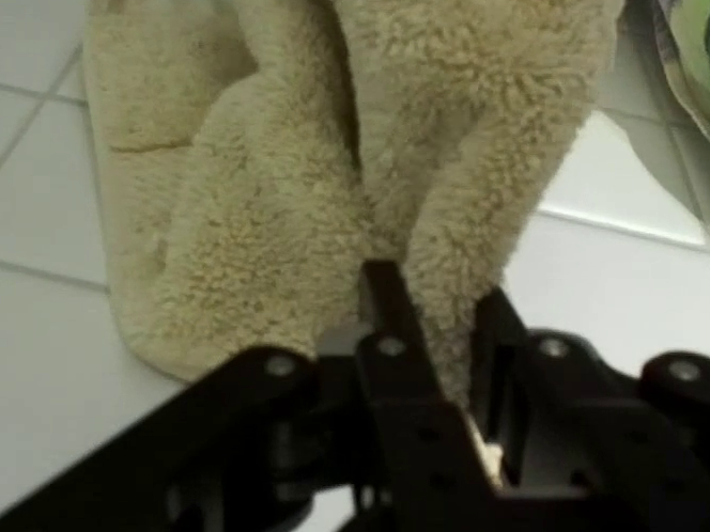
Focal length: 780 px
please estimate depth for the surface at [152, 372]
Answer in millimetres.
187mm
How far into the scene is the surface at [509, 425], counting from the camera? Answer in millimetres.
135mm
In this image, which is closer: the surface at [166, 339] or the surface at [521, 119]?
the surface at [521, 119]
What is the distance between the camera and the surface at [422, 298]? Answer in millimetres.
164mm
